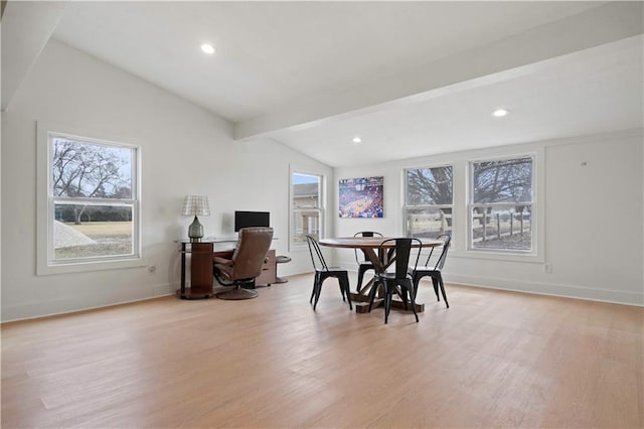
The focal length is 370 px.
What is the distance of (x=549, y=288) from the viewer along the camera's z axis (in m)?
5.19

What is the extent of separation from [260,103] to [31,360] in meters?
3.77

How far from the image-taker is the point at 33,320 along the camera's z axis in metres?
3.91

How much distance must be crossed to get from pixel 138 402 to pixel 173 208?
3.44 m

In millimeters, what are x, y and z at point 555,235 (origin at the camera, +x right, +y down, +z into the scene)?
(3273, 289, 5184)

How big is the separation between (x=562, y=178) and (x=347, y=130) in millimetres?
3110

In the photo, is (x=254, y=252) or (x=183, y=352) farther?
(x=254, y=252)

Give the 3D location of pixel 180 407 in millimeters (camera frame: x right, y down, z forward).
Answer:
(-799, 1089, 2094)

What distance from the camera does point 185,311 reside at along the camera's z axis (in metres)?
4.29

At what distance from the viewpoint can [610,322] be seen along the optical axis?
3.76m

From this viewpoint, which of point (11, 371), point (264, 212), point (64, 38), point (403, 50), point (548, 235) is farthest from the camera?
point (264, 212)

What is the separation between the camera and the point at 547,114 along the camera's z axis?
4461mm

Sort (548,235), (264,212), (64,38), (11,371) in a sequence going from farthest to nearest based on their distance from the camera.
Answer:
(264,212) → (548,235) → (64,38) → (11,371)

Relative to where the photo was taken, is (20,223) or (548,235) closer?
(20,223)

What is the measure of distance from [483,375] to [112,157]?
15.6 ft

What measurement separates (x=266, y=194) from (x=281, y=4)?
3.69 meters

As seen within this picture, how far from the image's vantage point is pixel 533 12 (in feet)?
9.34

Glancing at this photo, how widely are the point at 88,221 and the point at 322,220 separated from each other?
4.22m

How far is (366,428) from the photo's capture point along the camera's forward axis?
6.14ft

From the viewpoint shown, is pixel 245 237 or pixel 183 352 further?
pixel 245 237

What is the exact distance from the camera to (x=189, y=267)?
5371 mm

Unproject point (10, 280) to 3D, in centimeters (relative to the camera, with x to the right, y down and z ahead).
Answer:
(-328, 70, 391)

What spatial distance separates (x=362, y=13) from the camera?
10.2 feet
